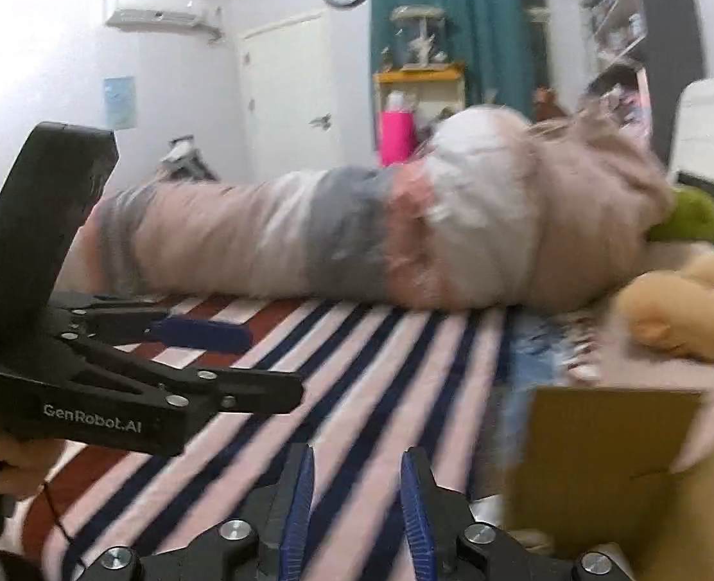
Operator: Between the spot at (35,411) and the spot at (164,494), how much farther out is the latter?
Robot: 24.7 cm.
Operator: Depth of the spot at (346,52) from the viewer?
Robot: 279.8 cm.
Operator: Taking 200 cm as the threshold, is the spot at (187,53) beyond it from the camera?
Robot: Yes.
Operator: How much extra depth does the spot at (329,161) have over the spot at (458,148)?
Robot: 261.8 cm.
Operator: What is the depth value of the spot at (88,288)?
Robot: 81.1 cm.
